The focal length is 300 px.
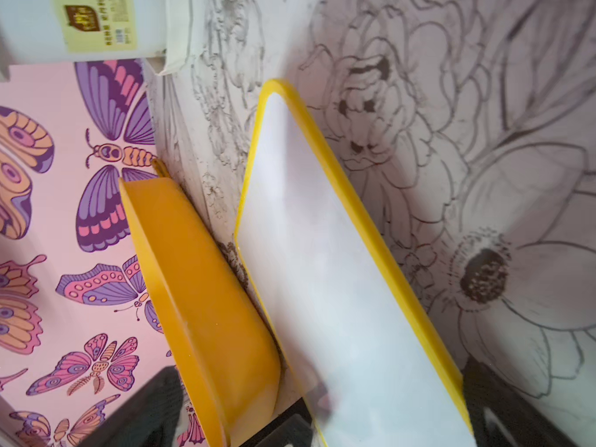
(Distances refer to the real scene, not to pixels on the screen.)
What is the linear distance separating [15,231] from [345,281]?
58.0cm

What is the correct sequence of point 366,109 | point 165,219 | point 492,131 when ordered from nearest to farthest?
point 492,131 < point 366,109 < point 165,219

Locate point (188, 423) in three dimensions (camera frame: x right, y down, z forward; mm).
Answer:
(-338, 582, 970)

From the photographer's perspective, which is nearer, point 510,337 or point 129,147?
point 510,337

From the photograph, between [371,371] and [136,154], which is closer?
[371,371]

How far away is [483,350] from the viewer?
115mm

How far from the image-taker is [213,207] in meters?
0.36

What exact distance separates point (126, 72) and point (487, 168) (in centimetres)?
51.6

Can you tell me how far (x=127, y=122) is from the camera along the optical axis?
49.3 centimetres

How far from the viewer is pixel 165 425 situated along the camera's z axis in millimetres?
92

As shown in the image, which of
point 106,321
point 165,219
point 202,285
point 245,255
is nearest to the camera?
point 245,255

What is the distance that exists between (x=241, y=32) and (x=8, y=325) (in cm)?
67.3

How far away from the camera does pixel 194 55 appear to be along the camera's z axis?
277 millimetres

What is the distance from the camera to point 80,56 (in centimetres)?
26.1

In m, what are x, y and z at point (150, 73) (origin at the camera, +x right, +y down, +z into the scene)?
(-0.201, -0.194, 0.421)

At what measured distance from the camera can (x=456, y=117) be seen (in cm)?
9.9

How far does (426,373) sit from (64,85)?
21.16 inches

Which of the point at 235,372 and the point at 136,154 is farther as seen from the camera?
the point at 136,154

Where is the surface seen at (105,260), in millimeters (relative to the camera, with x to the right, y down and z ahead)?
(-371, 66, 608)

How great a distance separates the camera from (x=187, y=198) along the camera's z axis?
1.427 feet

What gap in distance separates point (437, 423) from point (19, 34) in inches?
13.21

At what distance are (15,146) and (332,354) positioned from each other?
513mm

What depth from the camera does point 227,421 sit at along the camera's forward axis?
24.6 centimetres
